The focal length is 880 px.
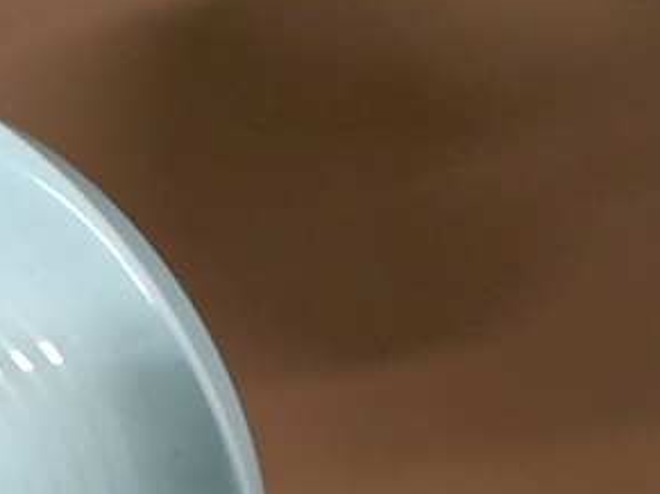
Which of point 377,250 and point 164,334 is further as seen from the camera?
point 377,250

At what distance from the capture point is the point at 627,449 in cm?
46.6

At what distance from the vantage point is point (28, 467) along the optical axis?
18.4 centimetres

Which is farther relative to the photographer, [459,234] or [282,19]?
[459,234]

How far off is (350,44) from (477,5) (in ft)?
0.187

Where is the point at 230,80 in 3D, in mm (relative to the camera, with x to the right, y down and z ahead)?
(-46, -76, 402)

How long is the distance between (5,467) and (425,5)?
26.8 centimetres

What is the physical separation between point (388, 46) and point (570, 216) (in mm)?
116

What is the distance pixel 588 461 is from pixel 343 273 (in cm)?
17.2

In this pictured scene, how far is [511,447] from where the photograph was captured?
0.474 meters

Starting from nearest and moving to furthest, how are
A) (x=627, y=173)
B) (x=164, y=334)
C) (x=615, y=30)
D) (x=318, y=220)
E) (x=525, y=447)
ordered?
(x=164, y=334), (x=615, y=30), (x=627, y=173), (x=318, y=220), (x=525, y=447)

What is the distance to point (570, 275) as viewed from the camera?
1.394 ft

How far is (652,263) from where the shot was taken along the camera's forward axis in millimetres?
418

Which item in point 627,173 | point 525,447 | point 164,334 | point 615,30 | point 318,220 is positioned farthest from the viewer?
point 525,447

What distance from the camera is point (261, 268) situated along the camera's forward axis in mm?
442

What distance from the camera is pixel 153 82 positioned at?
1.336 feet

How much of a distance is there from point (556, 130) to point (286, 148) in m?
0.123

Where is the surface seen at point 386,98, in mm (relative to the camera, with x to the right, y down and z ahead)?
(25, -67, 397)

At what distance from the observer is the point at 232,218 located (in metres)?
0.432

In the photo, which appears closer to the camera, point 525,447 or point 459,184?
point 459,184

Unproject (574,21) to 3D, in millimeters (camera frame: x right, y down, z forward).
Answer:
(104, -96, 373)

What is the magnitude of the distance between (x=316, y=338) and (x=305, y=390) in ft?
0.113

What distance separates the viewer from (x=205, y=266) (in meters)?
0.445
